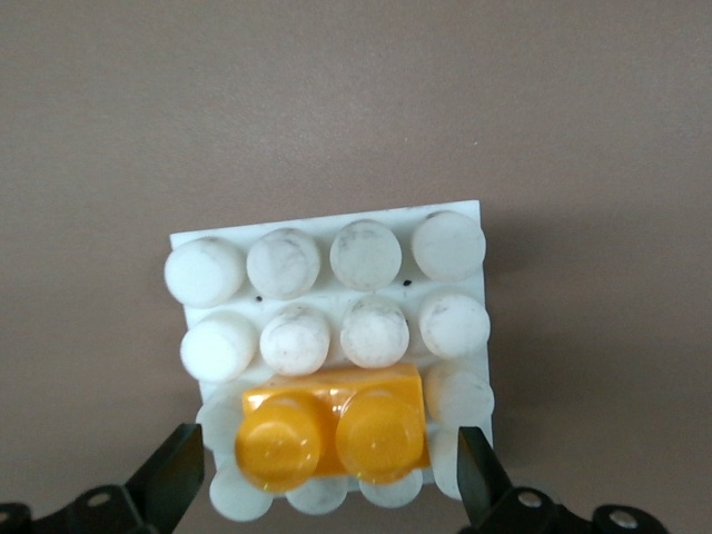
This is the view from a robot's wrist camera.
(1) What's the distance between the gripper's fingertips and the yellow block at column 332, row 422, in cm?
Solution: 1.3
